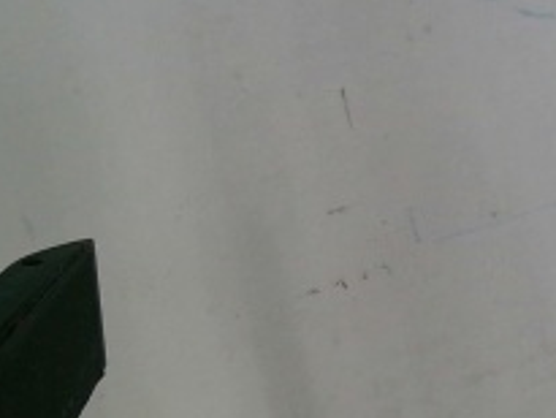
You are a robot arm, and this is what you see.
true distance the surface at (210, 63) to the surface at (234, 104) (centimetres) ... 1.8
distance from camera to the surface at (419, 275) (centimetres) ... 22.2
the surface at (210, 63) depth (from camera) (centimetres) ... 22.2
measured depth of the surface at (126, 71) (centimetres) ... 21.9
the surface at (484, 39) camera distance (centimetres) ... 23.2
camera range to the surface at (52, 58) (centimetres) ... 21.7
Euclidean the surface at (419, 275)–the surface at (77, 370) (centimetres) ... 15.8
